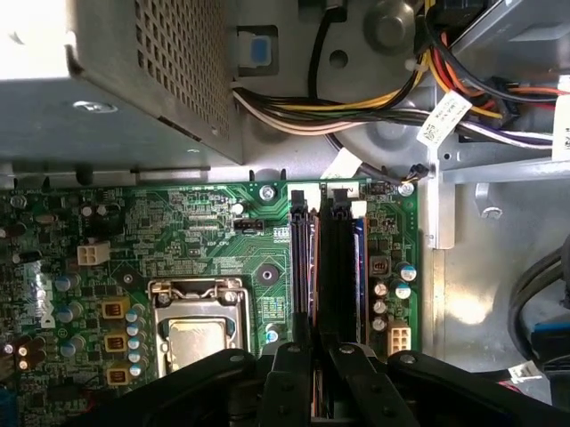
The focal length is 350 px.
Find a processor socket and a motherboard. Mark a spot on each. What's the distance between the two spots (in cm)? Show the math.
Processor socket: pixel (200, 313), depth ≈ 18.5 cm
Motherboard: pixel (129, 284), depth ≈ 18.9 cm
Offset in the image plane ≈ 4.2 cm
Depth offset = 18.9 - 18.5 = 0.4 cm
Straight-line distance = √(offset in the image plane² + depth offset²) = √(4.2² + 0.4²) = 4.2 cm
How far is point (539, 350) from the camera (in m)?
0.189
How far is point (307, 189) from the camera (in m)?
0.172
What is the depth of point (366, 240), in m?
0.165
